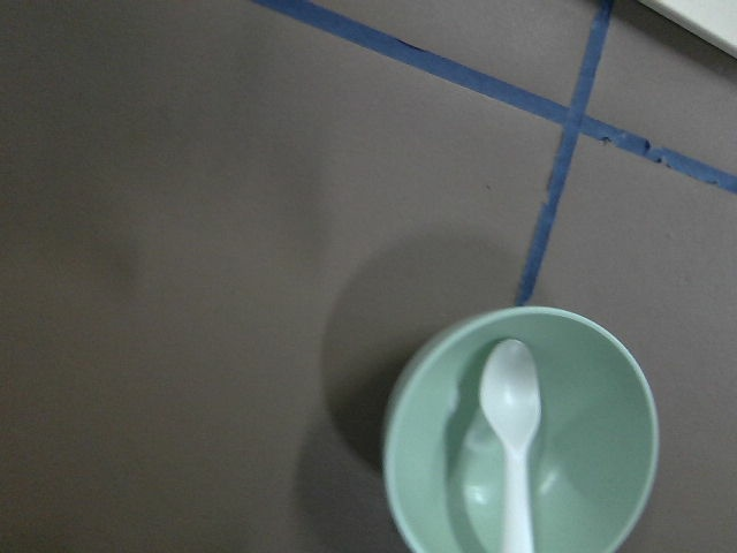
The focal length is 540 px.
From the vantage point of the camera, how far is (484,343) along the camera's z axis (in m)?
0.272

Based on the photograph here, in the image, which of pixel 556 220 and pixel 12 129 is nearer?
pixel 12 129

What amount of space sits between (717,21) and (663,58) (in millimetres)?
38

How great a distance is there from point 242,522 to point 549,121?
26.4 cm

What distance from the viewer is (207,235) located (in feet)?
0.835

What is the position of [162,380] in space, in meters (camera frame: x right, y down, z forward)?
(-0.098, 0.048, 0.256)

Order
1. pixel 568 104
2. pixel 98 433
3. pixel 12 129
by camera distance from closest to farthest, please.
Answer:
pixel 12 129 → pixel 98 433 → pixel 568 104

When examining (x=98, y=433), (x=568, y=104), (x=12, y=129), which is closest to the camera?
(x=12, y=129)

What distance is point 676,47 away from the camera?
30.0cm

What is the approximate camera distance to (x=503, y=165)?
284mm

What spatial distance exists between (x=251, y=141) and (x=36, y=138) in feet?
0.304

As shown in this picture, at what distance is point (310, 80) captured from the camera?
0.258 meters

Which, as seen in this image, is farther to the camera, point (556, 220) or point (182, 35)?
point (556, 220)

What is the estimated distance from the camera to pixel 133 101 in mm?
242

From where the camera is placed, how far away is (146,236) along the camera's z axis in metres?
0.249

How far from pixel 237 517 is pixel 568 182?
248mm

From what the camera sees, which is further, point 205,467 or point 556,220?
point 556,220

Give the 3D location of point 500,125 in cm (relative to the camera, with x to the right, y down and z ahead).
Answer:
(6.9, -8.1, 28.2)

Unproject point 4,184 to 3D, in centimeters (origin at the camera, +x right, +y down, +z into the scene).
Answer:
(-16.0, -4.2, 23.4)

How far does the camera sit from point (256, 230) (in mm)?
259

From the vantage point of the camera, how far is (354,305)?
0.274m

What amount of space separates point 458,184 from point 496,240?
0.037 m

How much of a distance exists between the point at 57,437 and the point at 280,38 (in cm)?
21.4
